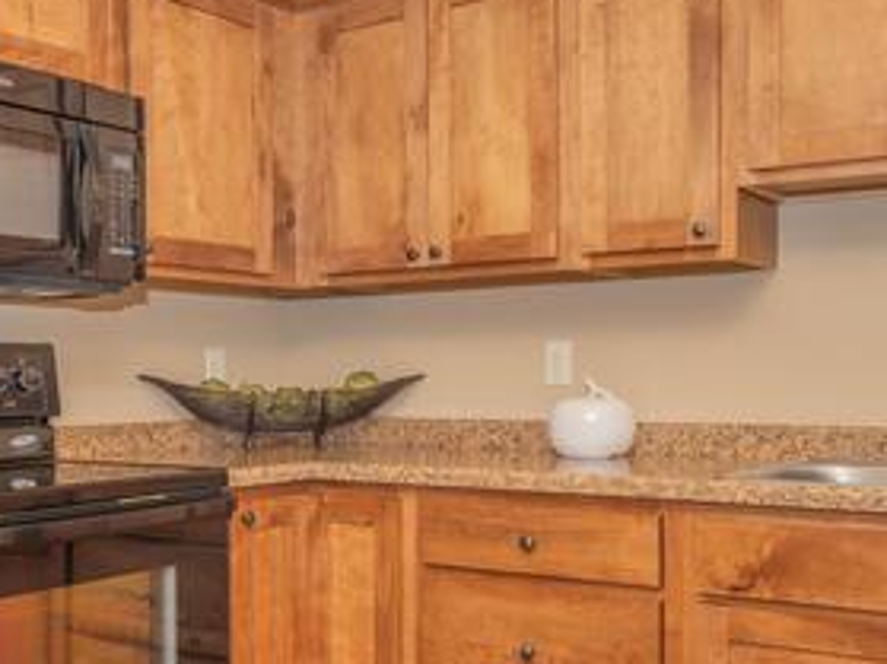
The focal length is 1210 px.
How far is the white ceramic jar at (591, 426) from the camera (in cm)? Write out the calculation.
Edge pixels: (547, 422), (636, 422)
True size ~ 20.7 cm
Size in the image = 636 - 547 = 89 px
Distance = focal length * true size / size in the image = 1210 * 20.7 / 89 = 281.4 cm
